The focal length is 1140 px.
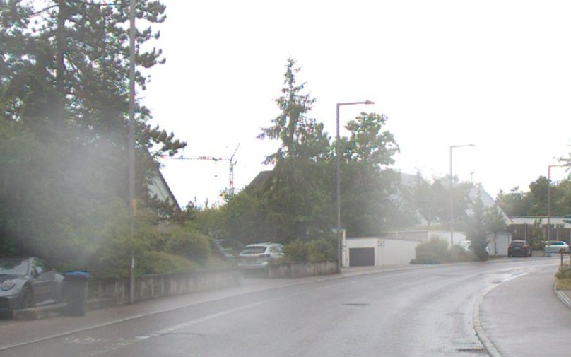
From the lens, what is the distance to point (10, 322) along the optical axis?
2402cm

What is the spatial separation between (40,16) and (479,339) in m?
20.6

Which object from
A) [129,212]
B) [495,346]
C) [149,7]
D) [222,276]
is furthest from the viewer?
[222,276]

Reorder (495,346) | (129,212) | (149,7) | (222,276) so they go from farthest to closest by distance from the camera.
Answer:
(222,276) > (149,7) > (129,212) > (495,346)

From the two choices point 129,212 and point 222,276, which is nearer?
point 129,212

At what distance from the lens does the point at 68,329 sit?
22.0 m

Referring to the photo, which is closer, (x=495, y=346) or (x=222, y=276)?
(x=495, y=346)

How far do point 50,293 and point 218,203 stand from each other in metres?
40.0

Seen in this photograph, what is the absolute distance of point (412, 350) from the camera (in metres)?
18.9

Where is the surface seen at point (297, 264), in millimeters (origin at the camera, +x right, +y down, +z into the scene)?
(504, 3617, 50359)

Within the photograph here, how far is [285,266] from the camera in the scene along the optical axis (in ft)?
163

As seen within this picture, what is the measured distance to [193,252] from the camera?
38.1 meters

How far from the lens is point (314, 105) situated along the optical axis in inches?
2359

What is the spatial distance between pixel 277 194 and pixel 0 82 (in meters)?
25.8

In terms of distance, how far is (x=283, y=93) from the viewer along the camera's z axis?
5965cm

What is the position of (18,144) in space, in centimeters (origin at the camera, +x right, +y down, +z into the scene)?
(-674, -79, 2925)

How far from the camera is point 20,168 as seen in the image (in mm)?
28831

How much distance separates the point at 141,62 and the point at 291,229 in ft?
78.8

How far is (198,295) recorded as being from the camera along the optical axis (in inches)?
1418

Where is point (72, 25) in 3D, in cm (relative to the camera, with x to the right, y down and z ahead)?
(-663, -455, 3644)

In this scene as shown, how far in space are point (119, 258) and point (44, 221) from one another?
2.12m

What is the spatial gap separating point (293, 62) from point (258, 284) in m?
19.3
